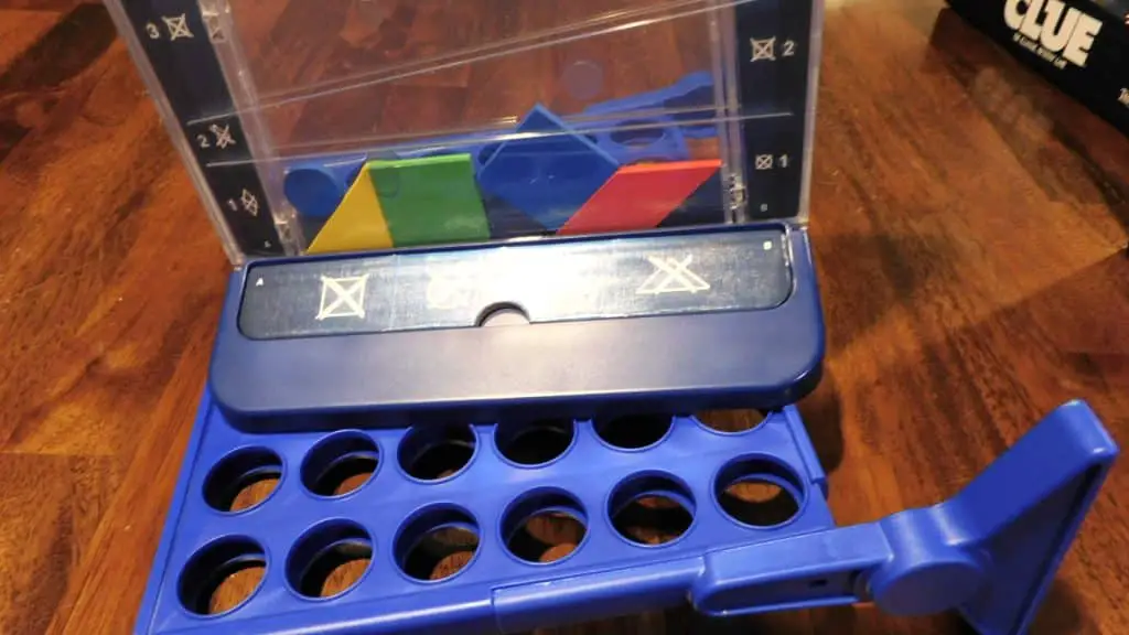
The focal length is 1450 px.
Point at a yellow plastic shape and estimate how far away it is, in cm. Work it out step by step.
Pixel: (355, 222)
Edges: (332, 253), (375, 187)
Apparent size = sqrt((375 - 332)**2 + (253 - 187)**2) = 79 px
Physical size ~ 2.5 cm
Depth = focal length * physical size / apparent size = 1450 * 2.5 / 79 = 45.9 cm
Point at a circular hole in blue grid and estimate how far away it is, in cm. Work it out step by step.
Pixel: (759, 492)
Edges: (713, 483), (803, 501)
Apparent size = sqrt((803 - 713)**2 + (501 - 483)**2) = 92 px
Physical size ~ 2.8 cm
Depth = focal length * physical size / apparent size = 1450 * 2.8 / 92 = 44.1 cm
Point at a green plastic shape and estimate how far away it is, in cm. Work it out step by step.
Pixel: (430, 200)
Edges: (369, 174), (488, 224)
Apparent size = sqrt((488 - 369)**2 + (224 - 174)**2) = 129 px
Physical size ~ 4.1 cm
Depth = focal length * physical size / apparent size = 1450 * 4.1 / 129 = 46.1 cm
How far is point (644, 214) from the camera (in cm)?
46.1
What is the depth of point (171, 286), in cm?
55.0
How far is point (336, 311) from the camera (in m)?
0.454
